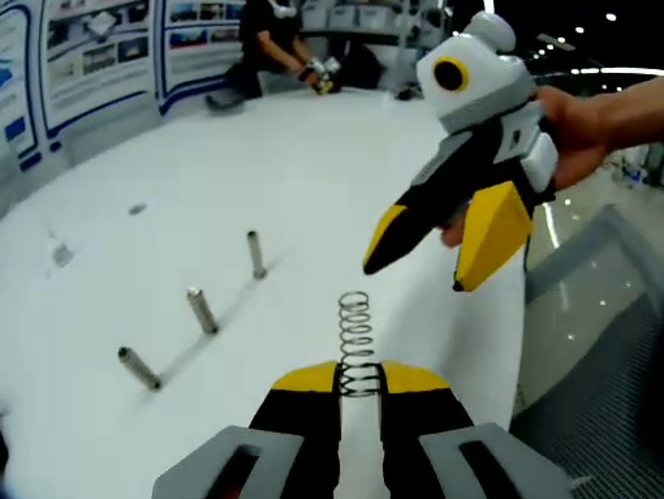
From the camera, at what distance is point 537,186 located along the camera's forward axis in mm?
108

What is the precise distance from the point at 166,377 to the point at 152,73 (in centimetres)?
225.8

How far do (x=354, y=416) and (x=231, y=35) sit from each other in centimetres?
278.4

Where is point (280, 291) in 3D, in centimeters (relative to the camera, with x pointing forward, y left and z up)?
(29.0, 5.5, -4.5)

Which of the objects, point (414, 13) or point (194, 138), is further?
point (414, 13)

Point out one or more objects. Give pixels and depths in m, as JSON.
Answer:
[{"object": "person", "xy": [272, 24], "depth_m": 1.051}]

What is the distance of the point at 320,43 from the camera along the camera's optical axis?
2.865 meters

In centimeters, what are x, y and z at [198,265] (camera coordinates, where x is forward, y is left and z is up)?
(31.3, 16.5, -2.1)

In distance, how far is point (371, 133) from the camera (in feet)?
2.444

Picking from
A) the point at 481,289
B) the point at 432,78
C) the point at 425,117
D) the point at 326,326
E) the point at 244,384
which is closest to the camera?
the point at 432,78

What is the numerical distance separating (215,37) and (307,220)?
242.2 centimetres

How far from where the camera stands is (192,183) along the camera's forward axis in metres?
0.475

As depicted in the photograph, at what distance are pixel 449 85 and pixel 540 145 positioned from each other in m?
0.079

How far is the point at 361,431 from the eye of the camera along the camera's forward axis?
0.180 m

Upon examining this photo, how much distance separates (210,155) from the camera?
583 mm

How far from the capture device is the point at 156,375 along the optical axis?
0.199m

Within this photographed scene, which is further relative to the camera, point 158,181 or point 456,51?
point 158,181

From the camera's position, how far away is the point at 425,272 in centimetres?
31.8
